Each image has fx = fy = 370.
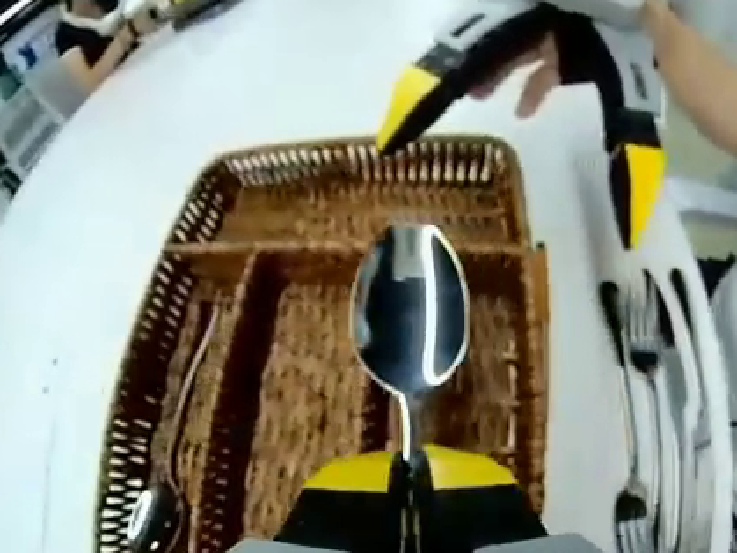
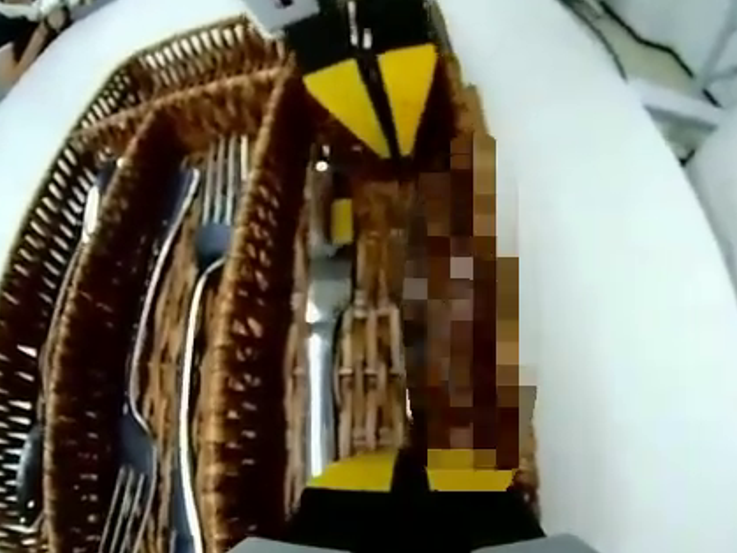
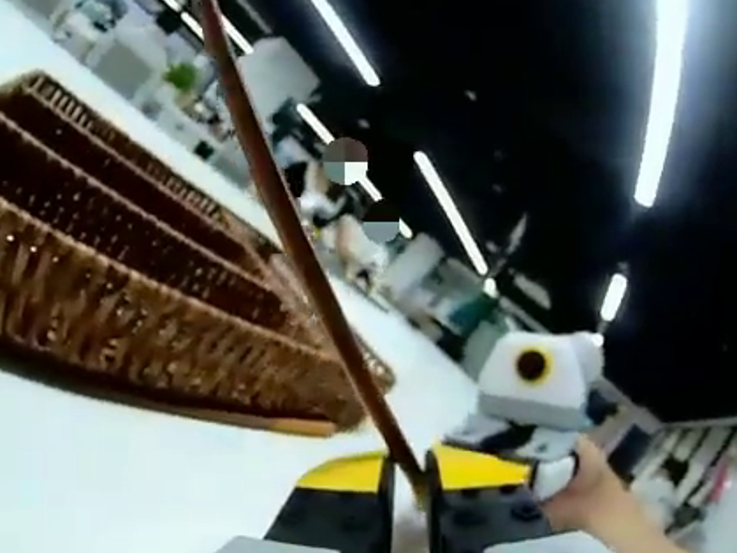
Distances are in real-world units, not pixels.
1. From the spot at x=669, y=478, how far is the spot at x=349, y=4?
approx. 170.5 inches
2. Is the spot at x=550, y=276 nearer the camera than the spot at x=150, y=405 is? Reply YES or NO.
NO
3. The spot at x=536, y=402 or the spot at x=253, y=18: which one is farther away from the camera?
the spot at x=253, y=18
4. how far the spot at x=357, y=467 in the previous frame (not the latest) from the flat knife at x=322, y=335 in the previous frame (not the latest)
approx. 2.5 inches
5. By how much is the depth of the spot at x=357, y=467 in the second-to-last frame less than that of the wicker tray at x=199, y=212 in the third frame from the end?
7.7 inches
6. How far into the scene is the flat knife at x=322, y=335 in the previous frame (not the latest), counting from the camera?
approx. 5.6 inches
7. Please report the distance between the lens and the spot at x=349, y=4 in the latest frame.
approx. 106.9 inches
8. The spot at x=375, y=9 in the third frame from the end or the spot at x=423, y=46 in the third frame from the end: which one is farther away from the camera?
the spot at x=375, y=9 in the third frame from the end
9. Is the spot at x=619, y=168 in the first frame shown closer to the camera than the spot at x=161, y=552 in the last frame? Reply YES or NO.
NO
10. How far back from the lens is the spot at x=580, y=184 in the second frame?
approx. 6.8 inches
